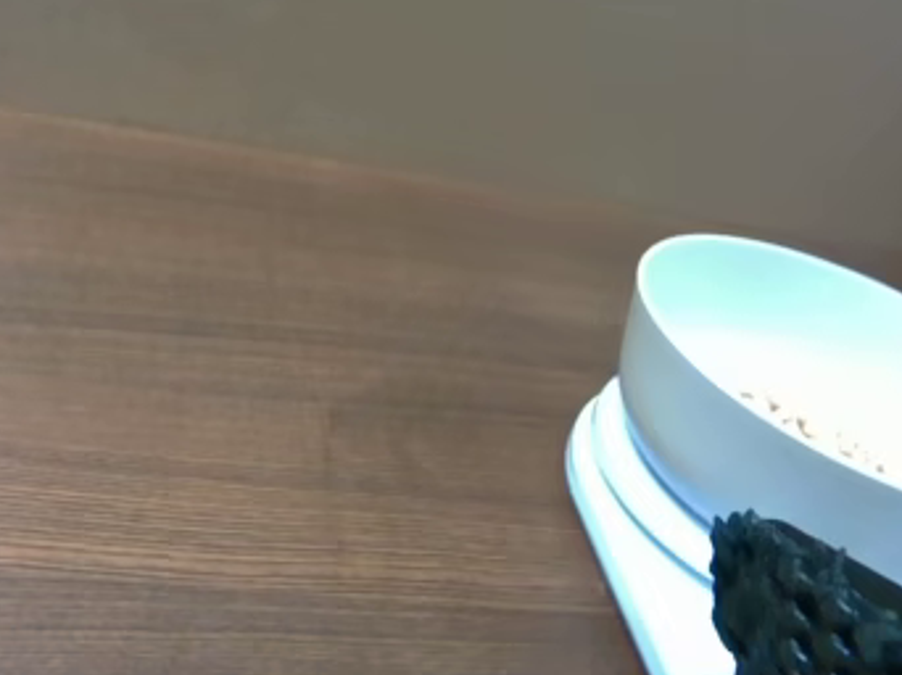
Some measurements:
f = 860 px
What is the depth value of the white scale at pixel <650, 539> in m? around 0.324m
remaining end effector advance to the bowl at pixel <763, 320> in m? around 0.272m
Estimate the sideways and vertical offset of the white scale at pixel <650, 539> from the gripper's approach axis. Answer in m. 0.117m right, 0.168m down
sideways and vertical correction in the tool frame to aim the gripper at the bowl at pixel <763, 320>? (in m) 0.196m right, 0.131m down
